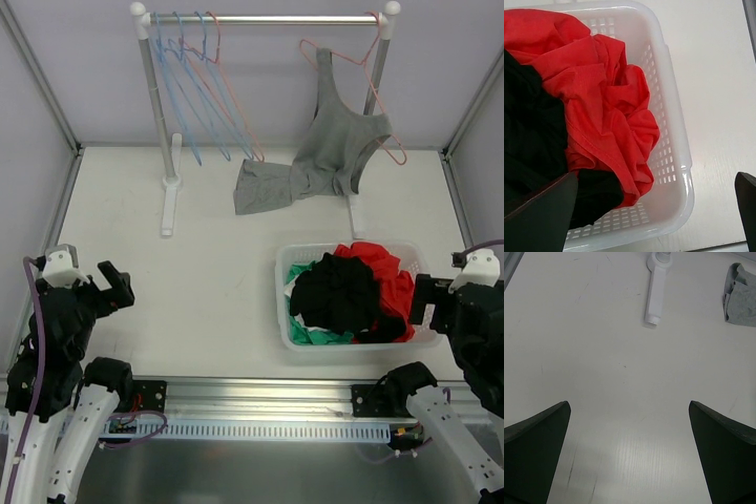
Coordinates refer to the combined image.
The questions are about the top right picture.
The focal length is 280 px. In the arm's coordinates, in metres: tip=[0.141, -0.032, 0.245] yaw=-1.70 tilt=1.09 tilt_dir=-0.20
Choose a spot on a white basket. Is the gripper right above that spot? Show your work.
White basket: pixel (674, 186)
Where the gripper would land: (638, 192)
Error right in the image ≈ 0.039 m
Error up in the image ≈ 0.006 m
Image right, in the arm's axes = (cos(yaw), sin(yaw)) = (cos(-1.70), sin(-1.70)) = (-0.129, -0.992)
Image up, in the arm's axes = (-sin(yaw), cos(yaw)) = (0.992, -0.129)
Move = error right × image right + error up × image up = 0.039 × (-0.129, -0.992) + 0.006 × (0.992, -0.129) = (0.001, -0.039) m
Target = tip + move = (0.141, -0.032) + (0.001, -0.039) = (0.142, -0.071) m
Length of the move = √(0.001² + (-0.039)²) = 0.039 m
Lined up (within 0.02 m)? 0.039 ≥ 0.02, so no
